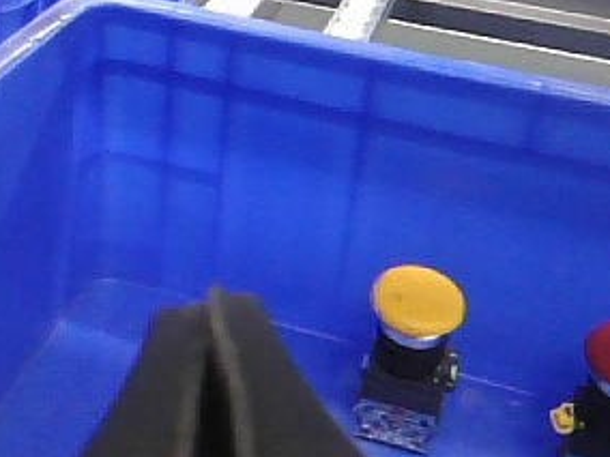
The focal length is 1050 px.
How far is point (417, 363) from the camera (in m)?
0.428
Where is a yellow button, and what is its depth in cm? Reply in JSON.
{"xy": [417, 299], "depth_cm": 42.3}
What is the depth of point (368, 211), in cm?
46.9
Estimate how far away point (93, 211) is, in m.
0.513
